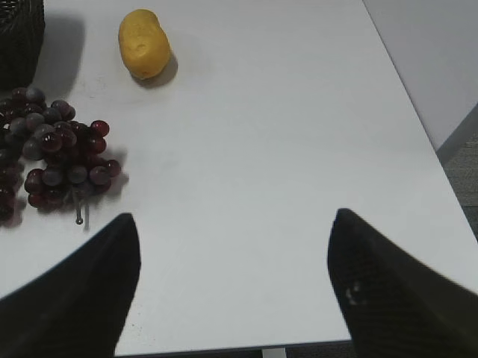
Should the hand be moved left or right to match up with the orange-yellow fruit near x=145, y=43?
left
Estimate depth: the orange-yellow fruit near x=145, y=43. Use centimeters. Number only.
42.2
